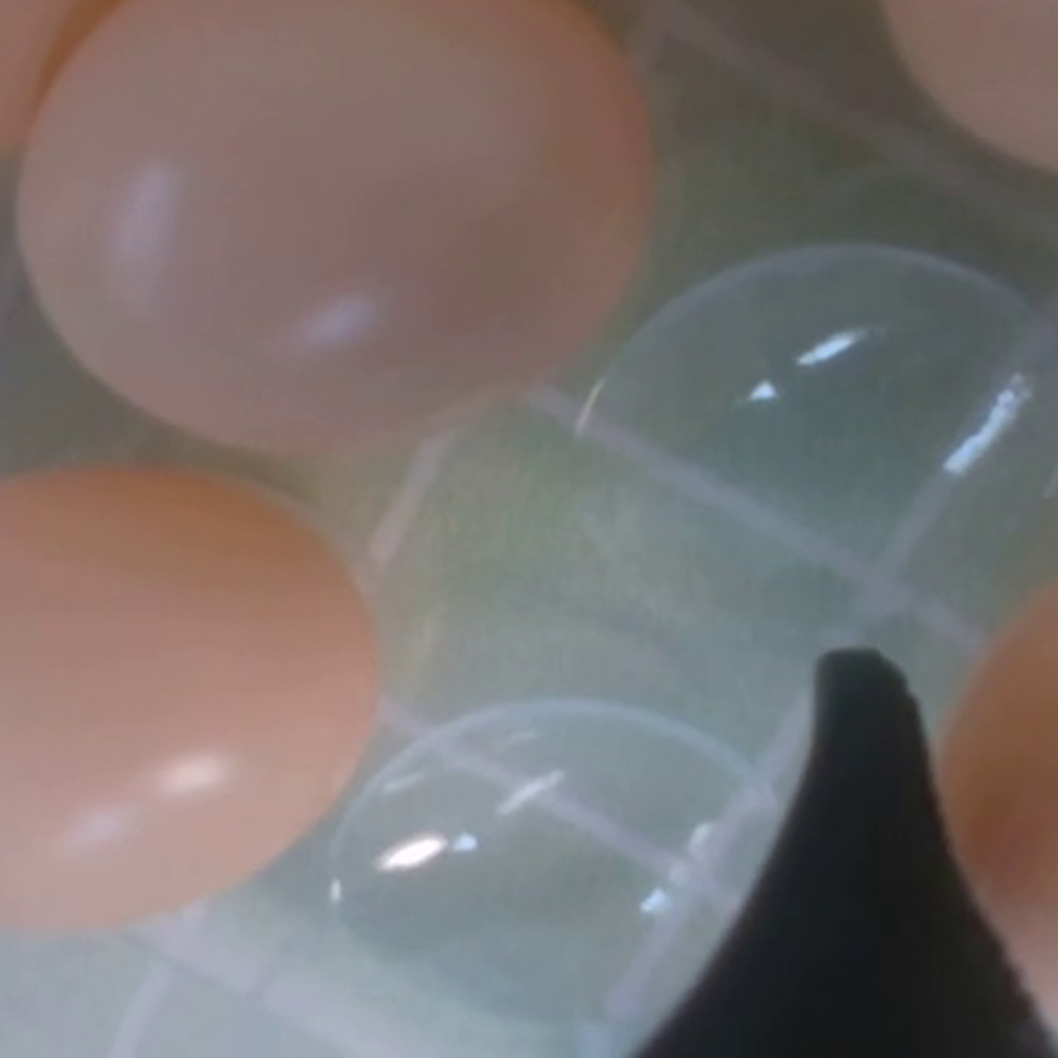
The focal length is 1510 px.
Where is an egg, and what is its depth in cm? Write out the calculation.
Location: (126, 656)
Edge pixels: (128, 471), (128, 919)
Size in pixels = 919 - 471 = 448 px
Real size ~ 3.8 cm
Depth = focal length * real size / size in pixels = 1510 * 3.8 / 448 = 12.8 cm
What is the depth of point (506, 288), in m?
0.111
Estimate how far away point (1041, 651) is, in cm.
13.1
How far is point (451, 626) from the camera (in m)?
0.163
